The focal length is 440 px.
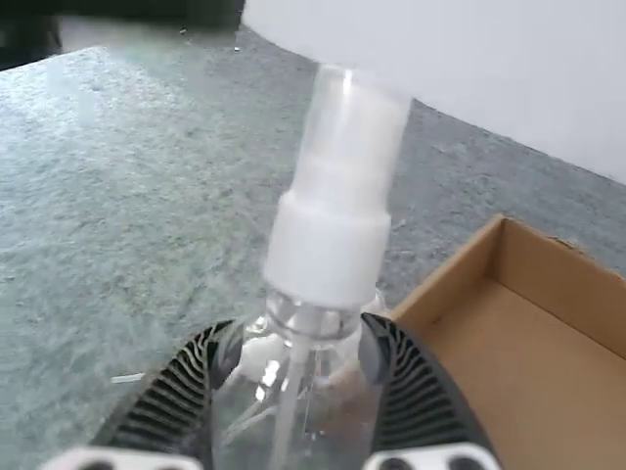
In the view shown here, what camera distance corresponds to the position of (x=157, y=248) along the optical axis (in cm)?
31.0

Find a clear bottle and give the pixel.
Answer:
(294,401)

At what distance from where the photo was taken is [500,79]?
0.482 metres

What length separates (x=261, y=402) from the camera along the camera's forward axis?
0.103m

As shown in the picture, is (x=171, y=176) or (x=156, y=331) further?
(x=171, y=176)

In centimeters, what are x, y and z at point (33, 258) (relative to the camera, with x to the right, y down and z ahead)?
(-19.6, 1.6, 30.1)

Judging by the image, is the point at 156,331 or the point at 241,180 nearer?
the point at 156,331

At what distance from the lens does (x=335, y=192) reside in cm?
9.3

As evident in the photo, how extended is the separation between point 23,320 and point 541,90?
496 millimetres

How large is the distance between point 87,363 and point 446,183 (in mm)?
353

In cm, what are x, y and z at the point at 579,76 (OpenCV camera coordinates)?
(25.2, -15.5, 43.3)

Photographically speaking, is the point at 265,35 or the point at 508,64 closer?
the point at 508,64

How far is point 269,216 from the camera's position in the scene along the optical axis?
1.112ft

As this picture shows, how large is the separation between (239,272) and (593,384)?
23.9cm

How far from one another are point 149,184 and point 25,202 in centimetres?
9.1

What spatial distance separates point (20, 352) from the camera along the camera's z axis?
254 millimetres

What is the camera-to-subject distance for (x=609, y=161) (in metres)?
0.456

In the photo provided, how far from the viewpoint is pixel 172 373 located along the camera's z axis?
95 millimetres
